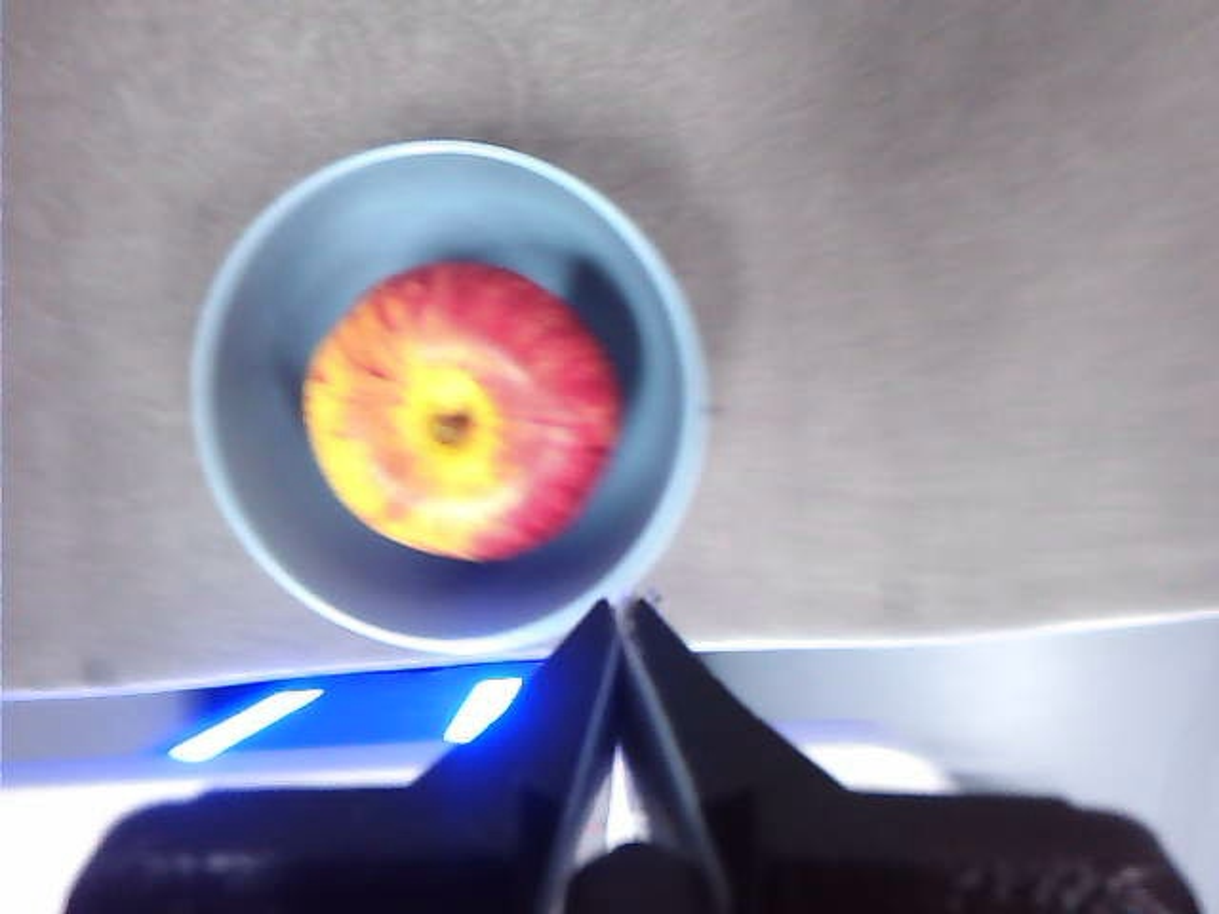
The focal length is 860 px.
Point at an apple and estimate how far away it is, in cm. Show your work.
Position in the image: (463, 398)
Endpoints: (324, 341), (597, 477)
Span in the image = sqrt((597 - 324)**2 + (477 - 341)**2) = 305 px
Real span ~ 7.2 cm
Distance from the camera = focal length * real span / span in the image = 860 * 7.2 / 305 = 20.3 cm
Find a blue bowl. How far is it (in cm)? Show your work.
Position in the image: (387, 210)
Endpoints: (193, 397), (705, 397)
Span in the image = 705 - 193 = 512 px
Real span ~ 12.5 cm
Distance from the camera = focal length * real span / span in the image = 860 * 12.5 / 512 = 21.0 cm
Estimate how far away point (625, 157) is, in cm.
26.1
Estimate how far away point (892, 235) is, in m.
0.259
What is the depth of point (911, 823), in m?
0.056
